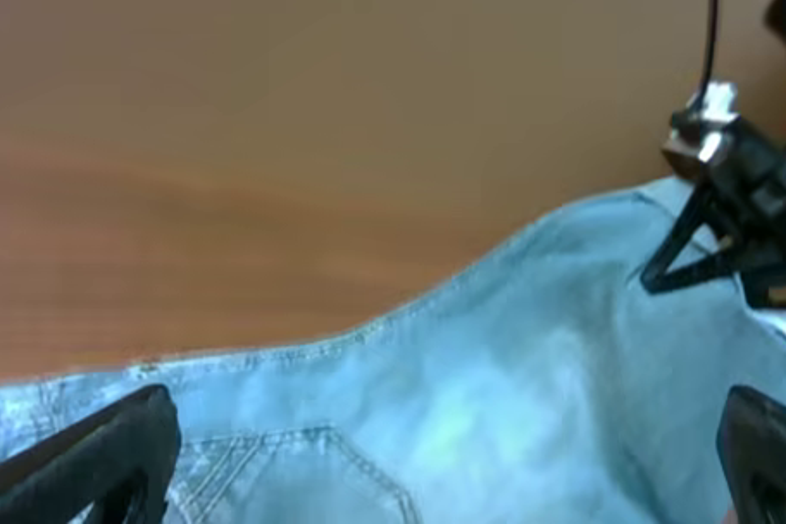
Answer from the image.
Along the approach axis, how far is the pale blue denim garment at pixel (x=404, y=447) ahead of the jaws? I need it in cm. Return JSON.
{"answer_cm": 18.2}

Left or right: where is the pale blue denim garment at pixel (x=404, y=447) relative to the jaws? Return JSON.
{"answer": "left"}

